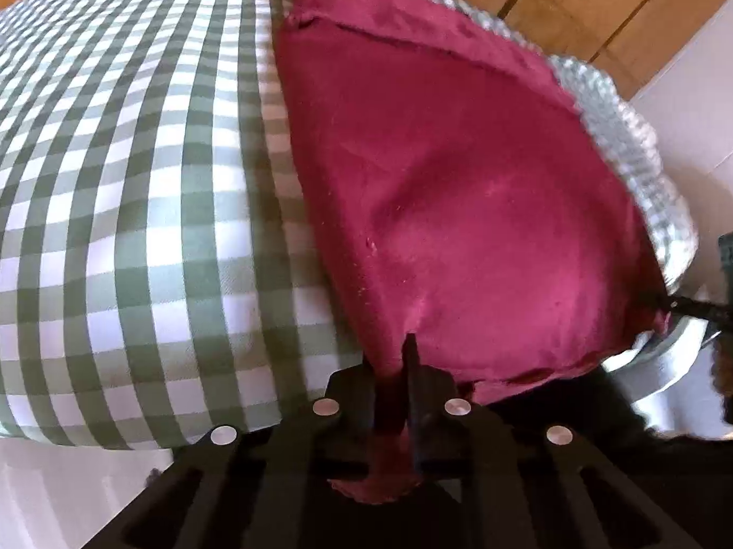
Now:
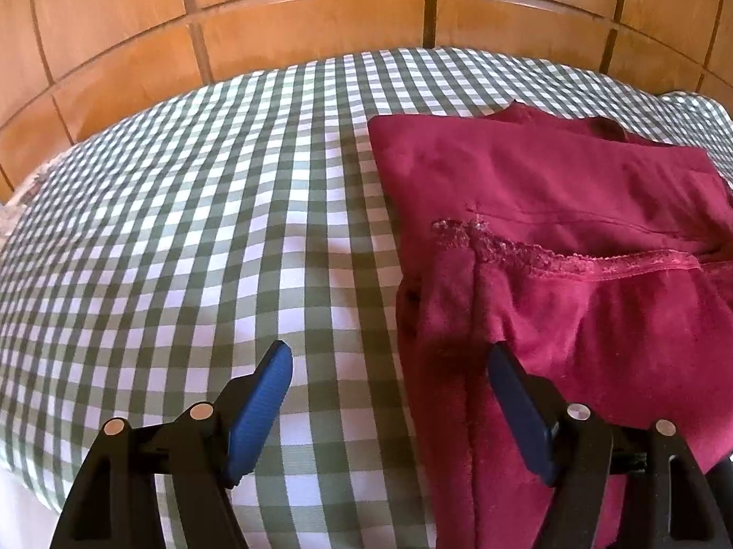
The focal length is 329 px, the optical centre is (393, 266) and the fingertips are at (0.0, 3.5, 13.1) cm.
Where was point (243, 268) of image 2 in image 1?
[126, 99]
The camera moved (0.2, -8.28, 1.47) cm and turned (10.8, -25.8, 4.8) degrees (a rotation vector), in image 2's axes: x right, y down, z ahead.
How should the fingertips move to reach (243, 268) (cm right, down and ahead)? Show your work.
Same point in image 1: (126, 99)
Lens distortion: too large to triangulate
Estimated depth: about 20.9 cm
Right of the camera: about -10.3 cm
Down from the camera: about 0.1 cm
From the fingertips = (right, down, depth) - fingertips = (-10.3, 0.1, 20.9) - (0.0, 3.5, 13.1) = (-10.3, -3.4, 7.8) cm
Between the fingers? no
